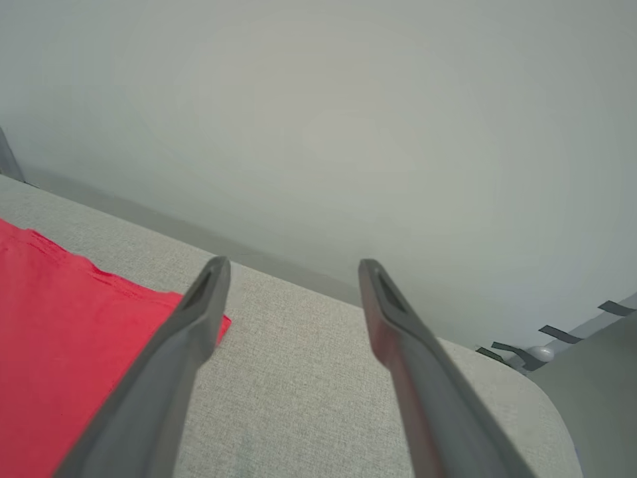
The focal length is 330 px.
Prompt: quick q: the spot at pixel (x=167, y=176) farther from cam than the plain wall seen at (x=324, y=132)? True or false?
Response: True

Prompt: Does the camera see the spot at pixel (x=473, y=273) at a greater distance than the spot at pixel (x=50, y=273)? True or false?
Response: True

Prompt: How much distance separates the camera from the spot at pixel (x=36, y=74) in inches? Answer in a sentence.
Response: Measured from the camera, the spot at pixel (x=36, y=74) is 19.3 inches away.

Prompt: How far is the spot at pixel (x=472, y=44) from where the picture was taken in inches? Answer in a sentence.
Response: The spot at pixel (x=472, y=44) appears at a camera distance of 13.0 inches.

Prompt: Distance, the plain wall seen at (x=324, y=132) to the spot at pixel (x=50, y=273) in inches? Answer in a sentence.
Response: A straight line from the plain wall seen at (x=324, y=132) to the spot at pixel (x=50, y=273) would be 14.0 inches long.

